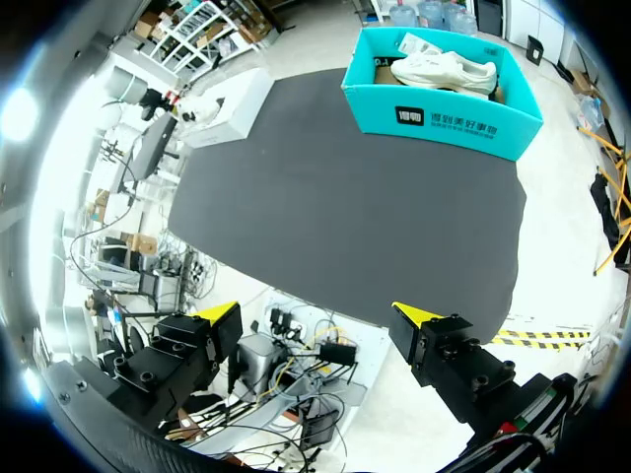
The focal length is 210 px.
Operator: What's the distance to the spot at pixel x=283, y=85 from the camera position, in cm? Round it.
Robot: 63 centimetres
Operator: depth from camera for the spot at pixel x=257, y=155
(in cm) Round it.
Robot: 59 centimetres
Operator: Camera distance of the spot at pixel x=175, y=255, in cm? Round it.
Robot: 179 centimetres
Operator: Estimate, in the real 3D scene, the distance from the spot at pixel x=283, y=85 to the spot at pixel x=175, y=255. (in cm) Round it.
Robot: 193 centimetres
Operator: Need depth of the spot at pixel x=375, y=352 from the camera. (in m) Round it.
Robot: 0.93 metres
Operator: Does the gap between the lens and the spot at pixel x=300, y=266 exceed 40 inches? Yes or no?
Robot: No
